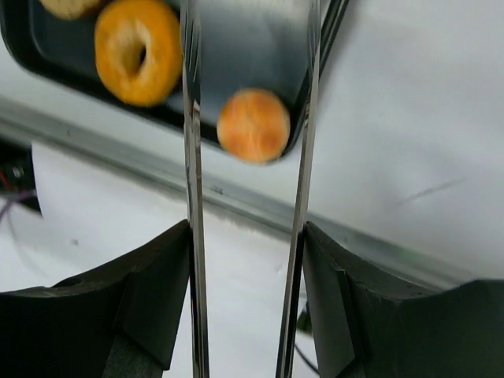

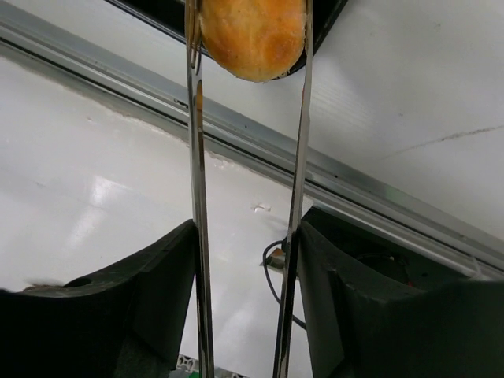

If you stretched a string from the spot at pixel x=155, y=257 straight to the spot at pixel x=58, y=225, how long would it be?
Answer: Around 38.8cm
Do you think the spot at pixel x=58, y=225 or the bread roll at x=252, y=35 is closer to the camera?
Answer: The bread roll at x=252, y=35
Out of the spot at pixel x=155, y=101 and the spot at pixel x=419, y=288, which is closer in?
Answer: The spot at pixel x=155, y=101
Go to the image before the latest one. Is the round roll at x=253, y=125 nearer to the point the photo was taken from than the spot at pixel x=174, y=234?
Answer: No
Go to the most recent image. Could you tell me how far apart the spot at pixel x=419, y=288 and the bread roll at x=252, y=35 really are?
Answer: Around 31.6cm
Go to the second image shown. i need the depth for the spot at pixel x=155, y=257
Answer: Around 9.7cm
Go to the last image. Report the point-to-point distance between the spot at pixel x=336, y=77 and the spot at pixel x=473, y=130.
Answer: Around 11.3cm
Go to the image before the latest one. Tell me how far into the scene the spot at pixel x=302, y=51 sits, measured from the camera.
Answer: Around 27.1cm
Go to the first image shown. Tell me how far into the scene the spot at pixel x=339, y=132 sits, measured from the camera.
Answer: Around 29.1cm
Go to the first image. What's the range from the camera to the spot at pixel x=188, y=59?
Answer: Around 30.1cm
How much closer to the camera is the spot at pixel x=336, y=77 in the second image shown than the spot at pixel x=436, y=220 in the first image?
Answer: 7.3cm
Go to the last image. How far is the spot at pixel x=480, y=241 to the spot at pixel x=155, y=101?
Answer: Around 33.7cm
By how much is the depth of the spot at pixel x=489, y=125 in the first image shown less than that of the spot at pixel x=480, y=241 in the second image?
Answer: 5.3cm
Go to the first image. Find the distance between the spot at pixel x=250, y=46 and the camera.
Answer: Around 28.2cm
